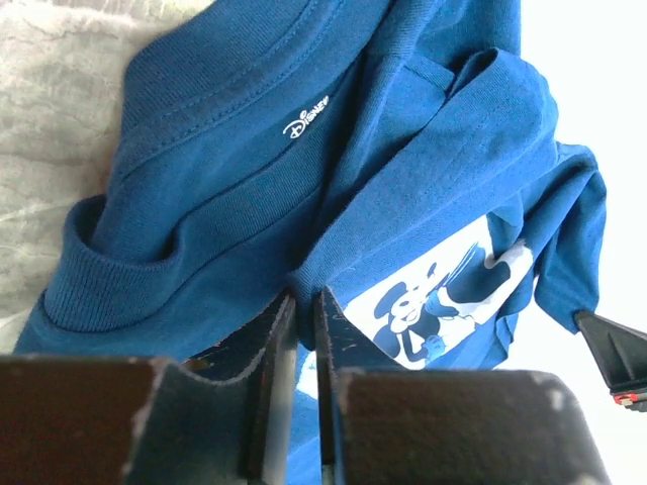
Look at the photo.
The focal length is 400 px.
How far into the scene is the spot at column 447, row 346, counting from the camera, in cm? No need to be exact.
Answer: I'd estimate 28cm.
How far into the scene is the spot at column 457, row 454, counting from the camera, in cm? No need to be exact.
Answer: I'd estimate 3cm.
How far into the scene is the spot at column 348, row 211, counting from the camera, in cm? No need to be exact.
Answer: I'd estimate 15cm.
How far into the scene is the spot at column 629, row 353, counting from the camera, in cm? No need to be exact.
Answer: I'd estimate 40cm.
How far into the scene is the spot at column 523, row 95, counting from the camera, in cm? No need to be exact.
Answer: I'd estimate 17cm.
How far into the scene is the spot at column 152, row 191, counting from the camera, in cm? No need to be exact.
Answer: I'd estimate 9cm.
